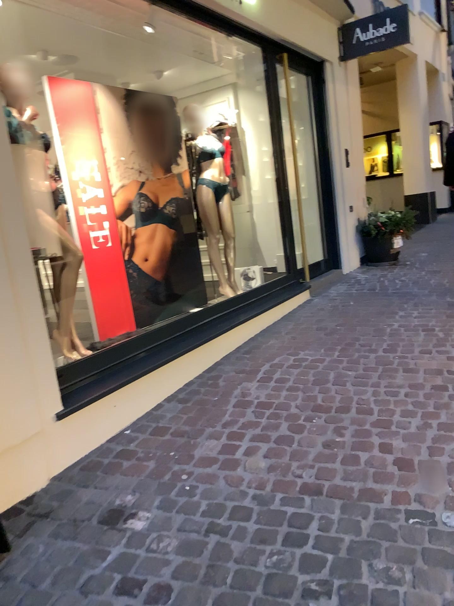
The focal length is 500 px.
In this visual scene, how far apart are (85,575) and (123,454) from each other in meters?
0.78

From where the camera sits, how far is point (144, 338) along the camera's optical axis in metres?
3.15

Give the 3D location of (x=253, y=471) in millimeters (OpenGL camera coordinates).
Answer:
(115, -739, -2131)

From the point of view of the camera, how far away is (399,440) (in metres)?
2.22

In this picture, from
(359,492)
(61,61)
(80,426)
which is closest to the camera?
(359,492)

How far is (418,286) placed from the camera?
15.2 feet

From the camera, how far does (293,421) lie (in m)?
2.51

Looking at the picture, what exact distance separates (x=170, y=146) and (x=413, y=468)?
3.16 metres

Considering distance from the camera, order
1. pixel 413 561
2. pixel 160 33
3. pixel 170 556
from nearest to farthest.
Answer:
pixel 413 561 → pixel 170 556 → pixel 160 33

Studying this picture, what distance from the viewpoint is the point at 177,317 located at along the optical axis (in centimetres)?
403

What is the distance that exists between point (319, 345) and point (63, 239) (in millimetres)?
1835

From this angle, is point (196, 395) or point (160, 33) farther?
point (160, 33)

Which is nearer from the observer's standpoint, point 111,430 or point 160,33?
point 111,430

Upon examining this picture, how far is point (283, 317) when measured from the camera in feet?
13.9

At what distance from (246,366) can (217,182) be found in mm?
1908

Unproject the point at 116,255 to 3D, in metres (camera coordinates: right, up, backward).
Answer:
(-0.81, 0.30, -3.70)

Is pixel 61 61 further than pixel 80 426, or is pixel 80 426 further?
pixel 61 61

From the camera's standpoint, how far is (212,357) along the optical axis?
3.41m

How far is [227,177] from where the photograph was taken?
4.54 meters

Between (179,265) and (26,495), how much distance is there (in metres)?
2.49

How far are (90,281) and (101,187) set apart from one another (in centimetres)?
68

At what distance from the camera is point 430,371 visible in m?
2.87

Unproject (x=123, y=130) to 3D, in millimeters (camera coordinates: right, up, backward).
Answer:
(-774, 1247, -3783)
